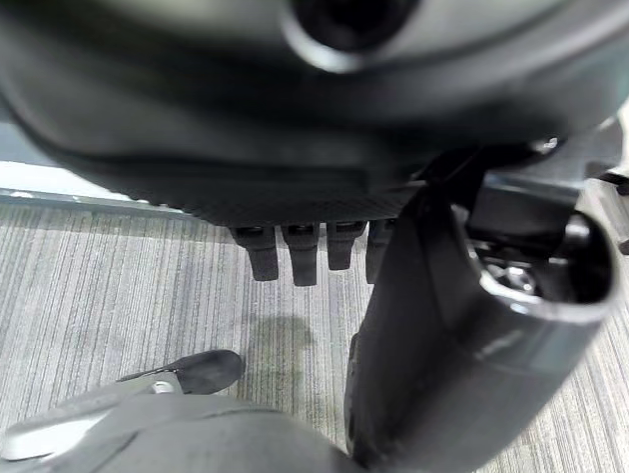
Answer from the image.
the spot at pixel 498,336 further from lens than the spot at pixel 47,278
Reply YES or NO. Answer: NO.
What is the direct line distance between the spot at pixel 28,133 and the spot at pixel 320,103? A rough figure will do. Say it as you would aloud. Answer: Fifty-six millimetres.
Along the viewing direction, how far away is the spot at pixel 320,103? A rough figure will do. Say it as you would aloud. Answer: Fifty-one millimetres.
What's the z-distance of the spot at pixel 175,311 from the camera? A rough figure will do. Say it as you would aloud. Answer: Four hundred ninety-one millimetres.
Distance from camera to the spot at pixel 28,133: does it exceed 120 millimetres? Reply YES or NO. Answer: NO.
Looking at this photo, what's the depth of the spot at pixel 49,243? A rough figure will do. Say it as you would aloud. Answer: Four hundred eighty-five millimetres.
